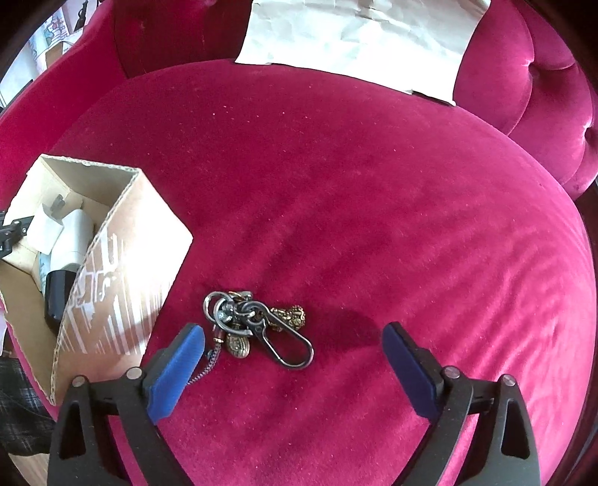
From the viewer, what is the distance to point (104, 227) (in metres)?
0.066

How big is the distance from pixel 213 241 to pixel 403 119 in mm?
207

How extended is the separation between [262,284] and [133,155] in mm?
191

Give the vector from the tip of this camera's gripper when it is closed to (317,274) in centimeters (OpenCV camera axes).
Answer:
(1.1, -2.8, 0.2)

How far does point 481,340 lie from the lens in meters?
0.112

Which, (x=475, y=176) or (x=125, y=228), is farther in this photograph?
(x=475, y=176)

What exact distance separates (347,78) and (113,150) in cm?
28.8

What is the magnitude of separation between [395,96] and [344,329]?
25.1 centimetres

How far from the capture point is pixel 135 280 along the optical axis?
0.308 ft

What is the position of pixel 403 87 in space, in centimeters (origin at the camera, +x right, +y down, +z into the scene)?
(13.4, -21.3, 20.3)

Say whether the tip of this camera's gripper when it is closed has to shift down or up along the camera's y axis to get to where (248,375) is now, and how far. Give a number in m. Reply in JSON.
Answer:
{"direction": "down", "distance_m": 0.027}

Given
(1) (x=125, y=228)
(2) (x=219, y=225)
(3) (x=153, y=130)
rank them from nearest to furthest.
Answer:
(1) (x=125, y=228) < (2) (x=219, y=225) < (3) (x=153, y=130)

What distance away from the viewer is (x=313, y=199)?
14.7cm

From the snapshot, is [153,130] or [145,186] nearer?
[145,186]

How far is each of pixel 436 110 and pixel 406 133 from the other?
8.8 cm

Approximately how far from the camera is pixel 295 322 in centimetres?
11.8

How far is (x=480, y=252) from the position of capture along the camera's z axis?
0.132 m

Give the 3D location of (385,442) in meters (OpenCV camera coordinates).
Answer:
(0.053, 0.108, 0.095)

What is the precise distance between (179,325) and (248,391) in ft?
0.182

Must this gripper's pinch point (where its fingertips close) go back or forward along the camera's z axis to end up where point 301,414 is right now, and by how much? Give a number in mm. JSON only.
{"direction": "back", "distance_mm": 25}

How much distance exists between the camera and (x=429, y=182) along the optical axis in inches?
5.95

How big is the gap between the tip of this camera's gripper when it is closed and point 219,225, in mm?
77

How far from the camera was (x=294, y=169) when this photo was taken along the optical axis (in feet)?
0.511

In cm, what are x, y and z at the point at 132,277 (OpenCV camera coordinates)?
(-7.9, 0.9, 9.1)

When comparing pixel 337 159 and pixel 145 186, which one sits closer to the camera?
pixel 145 186

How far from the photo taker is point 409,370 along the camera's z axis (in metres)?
0.080

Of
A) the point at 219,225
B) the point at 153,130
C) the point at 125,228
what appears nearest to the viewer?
the point at 125,228
